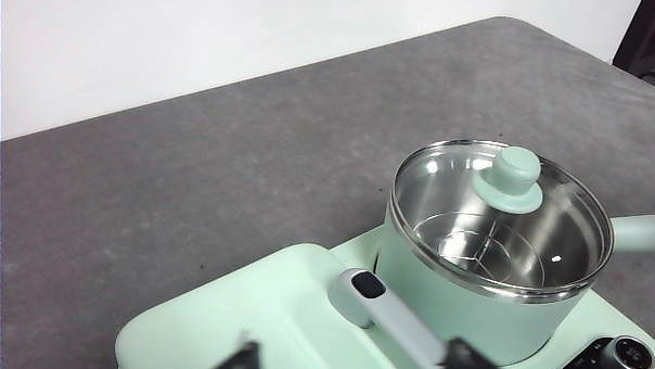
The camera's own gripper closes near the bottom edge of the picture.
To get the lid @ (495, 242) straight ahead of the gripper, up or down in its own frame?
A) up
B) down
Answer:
B
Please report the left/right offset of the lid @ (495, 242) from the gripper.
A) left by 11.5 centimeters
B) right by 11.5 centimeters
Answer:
B
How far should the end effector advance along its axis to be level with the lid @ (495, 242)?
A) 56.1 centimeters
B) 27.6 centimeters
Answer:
B
